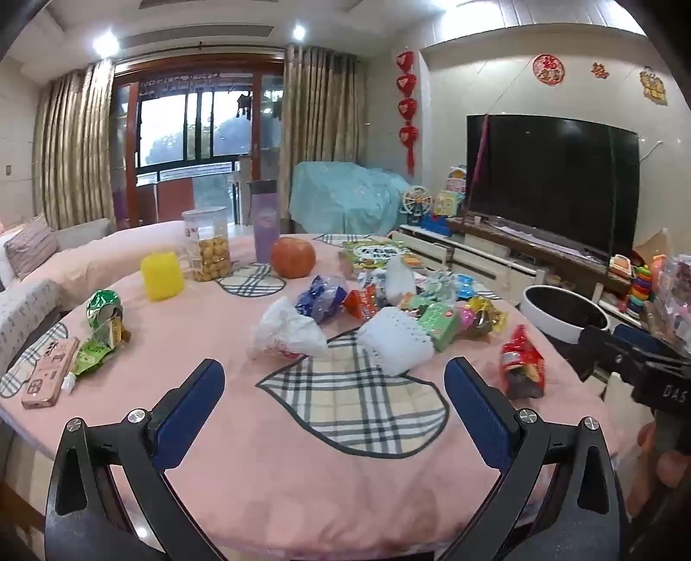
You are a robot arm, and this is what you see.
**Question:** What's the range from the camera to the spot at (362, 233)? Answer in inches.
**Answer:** About 78 inches from the camera.

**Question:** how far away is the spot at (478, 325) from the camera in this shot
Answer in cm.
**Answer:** Roughly 33 centimetres.

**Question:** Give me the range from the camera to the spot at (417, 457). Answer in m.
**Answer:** It's roughly 0.17 metres from the lens.

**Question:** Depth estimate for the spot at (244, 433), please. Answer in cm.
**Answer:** Somewhere near 20 centimetres.

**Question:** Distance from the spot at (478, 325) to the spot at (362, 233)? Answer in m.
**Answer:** Somewhere around 1.70 metres.

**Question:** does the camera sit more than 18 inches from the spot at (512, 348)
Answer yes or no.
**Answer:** no

